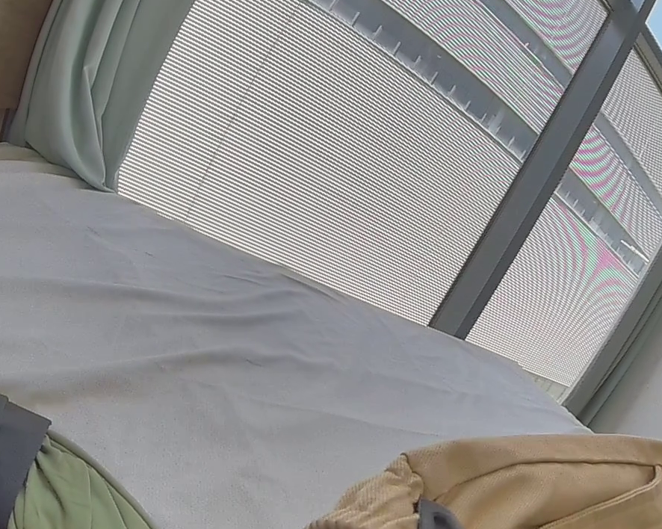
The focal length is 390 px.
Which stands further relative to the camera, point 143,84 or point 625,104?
point 625,104

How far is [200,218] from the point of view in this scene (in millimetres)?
1164

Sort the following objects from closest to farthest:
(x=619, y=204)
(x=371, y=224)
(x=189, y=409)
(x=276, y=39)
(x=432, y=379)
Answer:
1. (x=189, y=409)
2. (x=432, y=379)
3. (x=276, y=39)
4. (x=371, y=224)
5. (x=619, y=204)

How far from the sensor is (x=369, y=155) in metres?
1.265

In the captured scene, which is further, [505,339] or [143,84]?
[505,339]

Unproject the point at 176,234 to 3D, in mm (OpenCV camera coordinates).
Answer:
(-378, -77, 940)

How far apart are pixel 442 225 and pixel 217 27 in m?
1.011

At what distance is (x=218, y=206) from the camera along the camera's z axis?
117.1 cm

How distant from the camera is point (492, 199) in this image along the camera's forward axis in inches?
57.99

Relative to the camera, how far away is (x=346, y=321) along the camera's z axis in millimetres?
969

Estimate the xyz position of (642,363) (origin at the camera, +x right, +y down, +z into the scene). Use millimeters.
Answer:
(1640, 502, 1596)

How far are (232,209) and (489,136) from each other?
38.15 inches

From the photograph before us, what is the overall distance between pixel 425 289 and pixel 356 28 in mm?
978

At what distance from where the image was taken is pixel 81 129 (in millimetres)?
855

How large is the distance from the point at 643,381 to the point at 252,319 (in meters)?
2.026

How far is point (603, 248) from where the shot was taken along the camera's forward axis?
156.9 cm

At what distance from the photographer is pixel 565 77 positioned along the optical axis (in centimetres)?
136.9

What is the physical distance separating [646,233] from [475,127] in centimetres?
121.1

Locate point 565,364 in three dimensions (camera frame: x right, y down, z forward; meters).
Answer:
(1.219, 0.514, 1.738)

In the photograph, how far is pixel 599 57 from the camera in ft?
4.238

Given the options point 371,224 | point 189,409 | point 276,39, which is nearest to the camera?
point 189,409

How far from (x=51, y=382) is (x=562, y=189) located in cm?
168.2

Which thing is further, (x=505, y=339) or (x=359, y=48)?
(x=505, y=339)
